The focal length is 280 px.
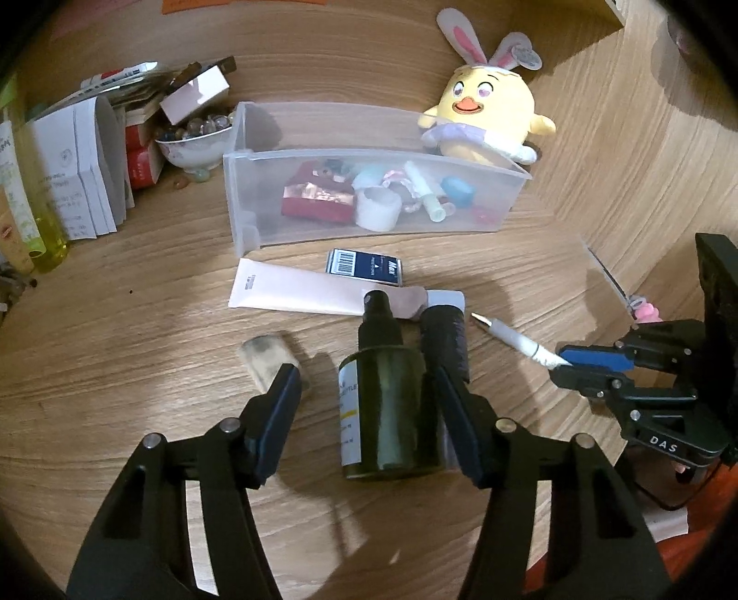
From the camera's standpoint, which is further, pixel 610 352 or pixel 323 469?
pixel 610 352

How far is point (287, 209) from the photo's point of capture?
0.577ft

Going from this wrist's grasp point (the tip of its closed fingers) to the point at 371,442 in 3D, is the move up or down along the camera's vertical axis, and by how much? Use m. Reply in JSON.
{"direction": "down", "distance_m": 0.018}

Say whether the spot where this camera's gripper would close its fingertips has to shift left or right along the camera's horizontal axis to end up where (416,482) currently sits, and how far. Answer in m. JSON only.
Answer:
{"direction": "right", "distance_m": 0.023}

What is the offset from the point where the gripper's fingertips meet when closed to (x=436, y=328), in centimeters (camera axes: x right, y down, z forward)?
(3.5, -1.9, 1.4)

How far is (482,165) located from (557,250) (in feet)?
0.56

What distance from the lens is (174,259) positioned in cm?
17.4

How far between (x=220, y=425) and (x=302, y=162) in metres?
0.14

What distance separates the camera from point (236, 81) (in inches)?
9.84

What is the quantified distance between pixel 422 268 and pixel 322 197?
9.0 centimetres

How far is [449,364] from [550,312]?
14.1 cm

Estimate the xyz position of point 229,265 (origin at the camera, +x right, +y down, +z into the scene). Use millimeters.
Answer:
(-96, -24, 180)

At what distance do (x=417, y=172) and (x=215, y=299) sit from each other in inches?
6.28

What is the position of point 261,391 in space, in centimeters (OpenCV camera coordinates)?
(-5.2, 4.4, 12.6)

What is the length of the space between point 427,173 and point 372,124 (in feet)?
0.51

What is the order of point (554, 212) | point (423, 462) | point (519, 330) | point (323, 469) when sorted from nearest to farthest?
point (423, 462) → point (323, 469) → point (519, 330) → point (554, 212)

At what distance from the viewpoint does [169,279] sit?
0.16 m

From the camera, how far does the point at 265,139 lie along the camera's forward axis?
258 mm

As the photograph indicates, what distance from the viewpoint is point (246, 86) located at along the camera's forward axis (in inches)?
10.27

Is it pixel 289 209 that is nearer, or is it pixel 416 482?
pixel 416 482

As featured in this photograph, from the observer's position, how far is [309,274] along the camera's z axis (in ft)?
0.57

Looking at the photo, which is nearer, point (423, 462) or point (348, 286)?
point (423, 462)

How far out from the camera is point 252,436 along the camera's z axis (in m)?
0.07

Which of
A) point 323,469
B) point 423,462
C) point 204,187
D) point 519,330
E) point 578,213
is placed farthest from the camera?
point 578,213

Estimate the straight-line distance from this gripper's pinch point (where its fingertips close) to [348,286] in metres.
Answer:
0.06

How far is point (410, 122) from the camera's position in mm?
297

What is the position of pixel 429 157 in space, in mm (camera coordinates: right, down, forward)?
(42, -99, 177)
